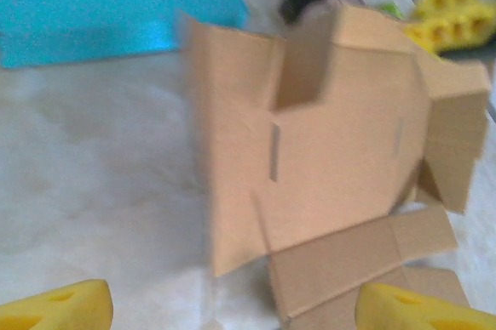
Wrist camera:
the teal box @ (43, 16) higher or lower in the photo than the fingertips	Higher
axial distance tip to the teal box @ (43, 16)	155 mm
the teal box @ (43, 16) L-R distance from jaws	Left: 117 mm
